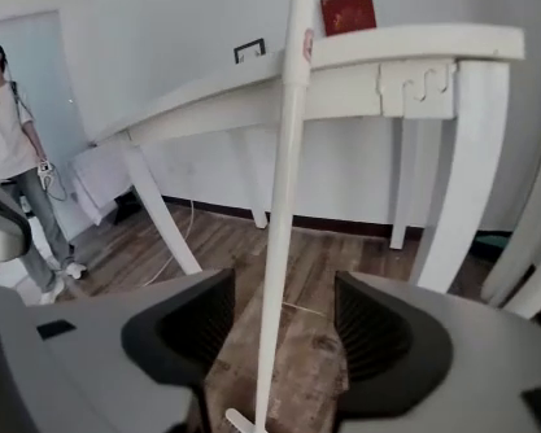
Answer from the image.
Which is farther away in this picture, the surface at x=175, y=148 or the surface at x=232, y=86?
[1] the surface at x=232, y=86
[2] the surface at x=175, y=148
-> 2
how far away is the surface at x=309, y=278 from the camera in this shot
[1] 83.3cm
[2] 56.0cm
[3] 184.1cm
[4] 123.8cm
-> 1
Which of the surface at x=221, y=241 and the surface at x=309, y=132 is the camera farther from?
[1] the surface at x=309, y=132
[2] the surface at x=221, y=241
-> 2
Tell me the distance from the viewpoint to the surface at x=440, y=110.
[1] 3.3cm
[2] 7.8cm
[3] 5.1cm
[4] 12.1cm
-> 4
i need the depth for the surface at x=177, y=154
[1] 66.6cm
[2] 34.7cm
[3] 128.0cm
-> 3
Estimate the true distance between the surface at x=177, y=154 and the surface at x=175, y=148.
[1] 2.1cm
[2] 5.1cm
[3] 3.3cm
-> 2
